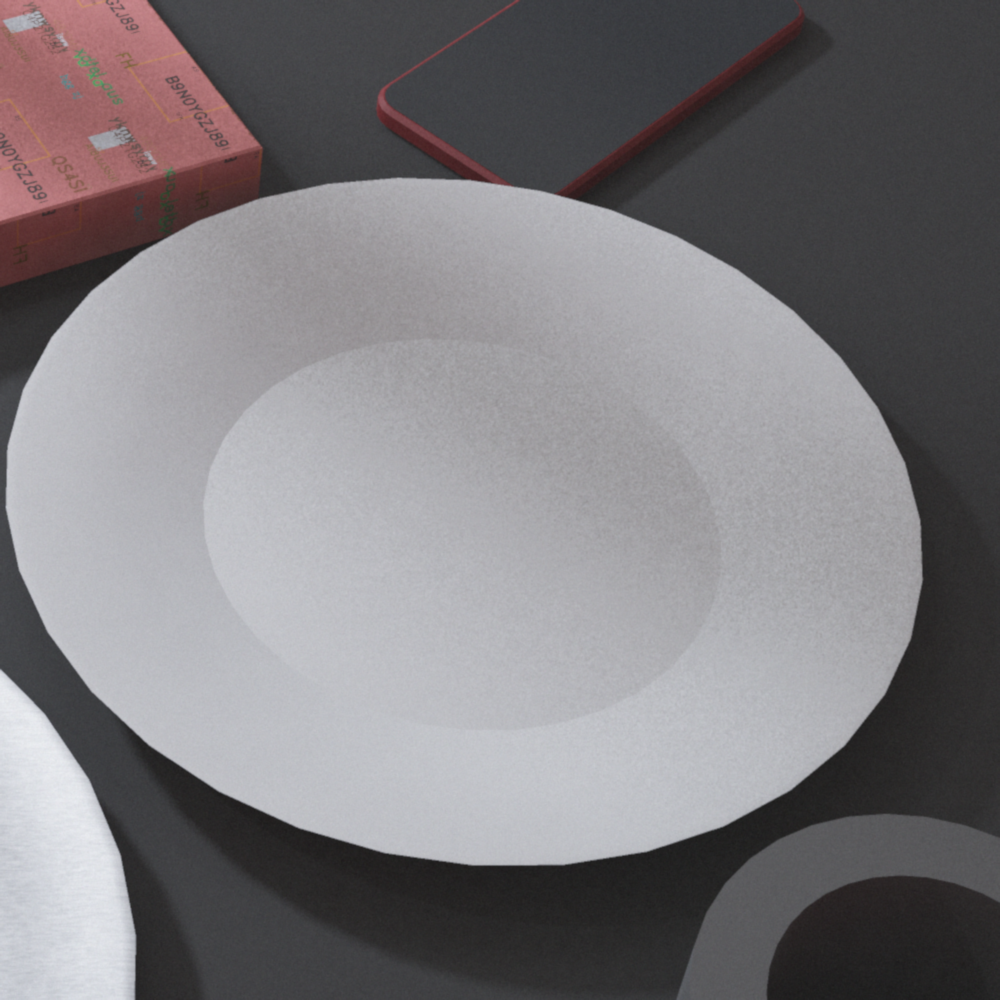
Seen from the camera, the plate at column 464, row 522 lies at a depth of 768 millimetres.
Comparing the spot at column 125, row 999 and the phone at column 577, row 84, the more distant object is the phone at column 577, row 84.
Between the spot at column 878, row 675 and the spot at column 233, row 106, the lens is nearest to the spot at column 878, row 675.
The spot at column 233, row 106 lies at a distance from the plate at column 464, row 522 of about 188 millimetres.
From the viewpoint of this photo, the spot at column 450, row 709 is 723 millimetres away.
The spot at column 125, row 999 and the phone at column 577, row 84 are 377 millimetres apart.
